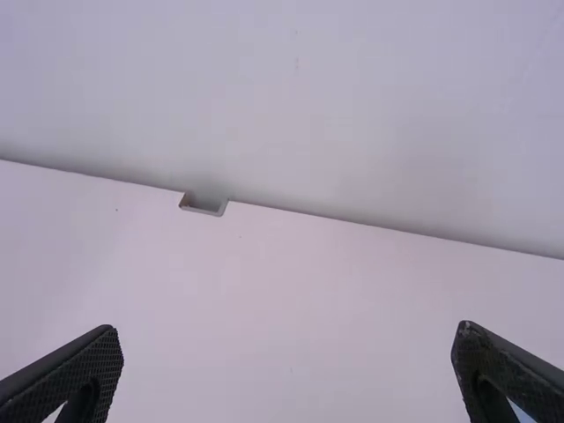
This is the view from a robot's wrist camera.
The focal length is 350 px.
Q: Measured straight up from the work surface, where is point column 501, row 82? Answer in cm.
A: 20.8
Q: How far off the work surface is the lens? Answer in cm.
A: 36.2
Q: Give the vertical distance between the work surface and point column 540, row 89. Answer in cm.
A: 20.6
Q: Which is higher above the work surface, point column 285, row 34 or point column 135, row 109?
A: point column 285, row 34
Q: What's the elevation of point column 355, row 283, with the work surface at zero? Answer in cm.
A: 0.0
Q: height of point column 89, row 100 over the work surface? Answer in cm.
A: 11.7
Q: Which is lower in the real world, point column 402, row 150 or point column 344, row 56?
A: point column 402, row 150
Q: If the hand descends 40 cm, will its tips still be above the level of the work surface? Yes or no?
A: No.
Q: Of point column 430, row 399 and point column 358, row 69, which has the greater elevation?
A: point column 358, row 69
